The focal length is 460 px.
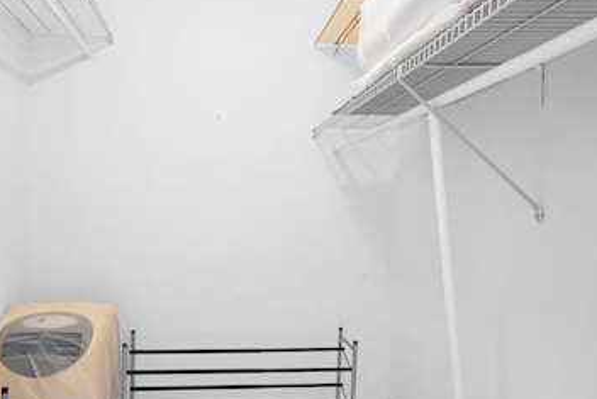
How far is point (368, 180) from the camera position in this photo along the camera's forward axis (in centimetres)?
243

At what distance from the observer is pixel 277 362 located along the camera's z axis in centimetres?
229

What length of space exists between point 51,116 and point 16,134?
0.22m

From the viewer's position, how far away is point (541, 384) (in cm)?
142

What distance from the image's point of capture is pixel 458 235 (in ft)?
6.03

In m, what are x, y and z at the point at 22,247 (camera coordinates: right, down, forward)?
(-1.28, 0.22, 1.96)

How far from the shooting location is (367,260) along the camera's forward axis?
242 centimetres

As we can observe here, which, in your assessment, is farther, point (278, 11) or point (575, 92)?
point (278, 11)

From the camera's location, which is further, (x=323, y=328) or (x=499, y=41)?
(x=323, y=328)

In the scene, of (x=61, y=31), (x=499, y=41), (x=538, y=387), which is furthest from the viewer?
(x=61, y=31)

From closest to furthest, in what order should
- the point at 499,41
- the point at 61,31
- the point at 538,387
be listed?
the point at 499,41, the point at 538,387, the point at 61,31

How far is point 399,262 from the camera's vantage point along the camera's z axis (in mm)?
2379

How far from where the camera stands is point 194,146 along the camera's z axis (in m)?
2.22

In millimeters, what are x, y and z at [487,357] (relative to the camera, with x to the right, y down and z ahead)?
(619, 535, 1654)

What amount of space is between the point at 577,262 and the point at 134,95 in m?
1.85

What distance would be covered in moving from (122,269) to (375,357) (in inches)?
53.4

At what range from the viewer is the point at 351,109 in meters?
1.78

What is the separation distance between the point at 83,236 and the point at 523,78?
73.8 inches

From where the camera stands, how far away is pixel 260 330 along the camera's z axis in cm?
228

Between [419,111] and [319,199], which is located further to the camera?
[319,199]

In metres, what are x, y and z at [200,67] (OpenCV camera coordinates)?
(-0.49, -0.65, 2.23)

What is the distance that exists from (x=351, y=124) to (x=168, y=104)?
907mm

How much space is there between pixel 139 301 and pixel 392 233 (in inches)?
51.8
